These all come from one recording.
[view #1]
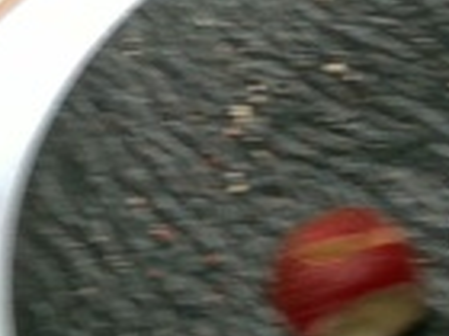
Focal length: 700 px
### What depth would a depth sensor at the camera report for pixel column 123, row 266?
7.2 inches

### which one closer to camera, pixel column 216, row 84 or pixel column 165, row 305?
pixel column 165, row 305

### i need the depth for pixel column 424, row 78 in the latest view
7.4 inches

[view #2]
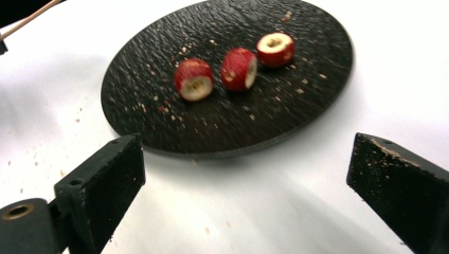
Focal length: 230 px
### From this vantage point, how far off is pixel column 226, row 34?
9.1 inches

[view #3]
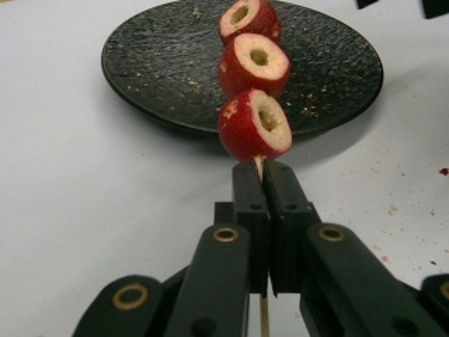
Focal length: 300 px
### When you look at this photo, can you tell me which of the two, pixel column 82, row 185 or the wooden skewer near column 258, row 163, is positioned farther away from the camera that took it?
pixel column 82, row 185

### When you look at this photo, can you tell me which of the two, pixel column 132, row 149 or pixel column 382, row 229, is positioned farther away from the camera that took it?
pixel column 132, row 149

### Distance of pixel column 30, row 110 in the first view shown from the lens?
10.1 inches

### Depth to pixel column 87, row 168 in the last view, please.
6.9 inches

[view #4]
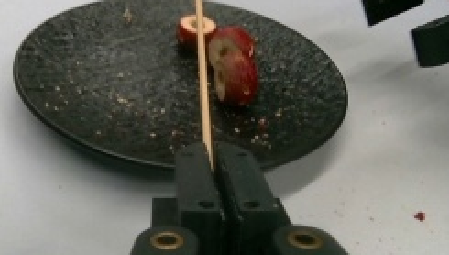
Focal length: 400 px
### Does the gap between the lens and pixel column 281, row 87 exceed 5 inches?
yes

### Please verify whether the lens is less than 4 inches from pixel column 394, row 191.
no

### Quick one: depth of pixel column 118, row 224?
6.9 inches

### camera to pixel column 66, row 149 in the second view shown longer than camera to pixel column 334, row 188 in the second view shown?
yes

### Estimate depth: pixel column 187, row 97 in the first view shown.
8.3 inches

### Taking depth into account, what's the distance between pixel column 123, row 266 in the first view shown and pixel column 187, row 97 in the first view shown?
2.3 inches

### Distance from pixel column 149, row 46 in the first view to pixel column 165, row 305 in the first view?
3.4 inches

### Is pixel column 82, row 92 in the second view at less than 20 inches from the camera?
yes

